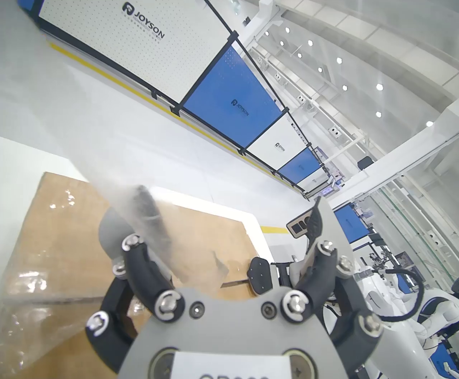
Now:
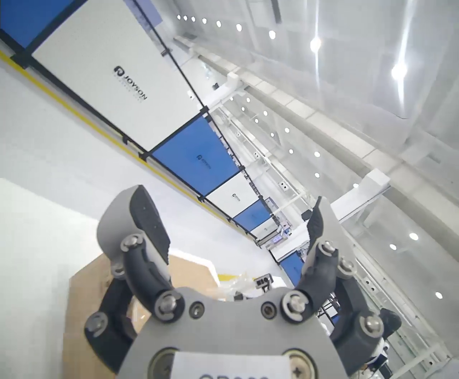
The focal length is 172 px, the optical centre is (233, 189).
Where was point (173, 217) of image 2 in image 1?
[212, 172]
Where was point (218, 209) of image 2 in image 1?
[260, 161]
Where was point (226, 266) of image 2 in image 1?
[270, 219]
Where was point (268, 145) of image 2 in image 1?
[314, 84]
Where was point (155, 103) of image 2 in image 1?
[175, 40]
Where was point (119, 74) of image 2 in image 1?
[128, 12]
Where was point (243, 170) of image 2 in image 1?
[287, 113]
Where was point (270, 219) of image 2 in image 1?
[320, 169]
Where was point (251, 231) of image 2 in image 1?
[298, 183]
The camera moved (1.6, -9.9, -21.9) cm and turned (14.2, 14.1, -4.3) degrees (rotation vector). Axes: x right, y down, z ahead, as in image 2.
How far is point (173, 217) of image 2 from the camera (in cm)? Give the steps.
Match in image 1: (212, 172)
Lens distortion: small
With the camera's turn undone = (212, 172) rotated by (-14.2, -14.1, 4.3) degrees = (166, 212)
Shift in x = 166 − 173 = -7 px, too small to triangulate
Estimated depth ≈ 225.7 cm
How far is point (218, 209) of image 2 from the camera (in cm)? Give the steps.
Match in image 1: (260, 161)
Lens distortion: small
With the camera's turn undone = (260, 161) rotated by (-14.2, -14.1, 4.3) degrees = (218, 205)
Shift in y = 205 − 209 = -4 px, too small to triangulate
Estimated depth ≈ 424.1 cm
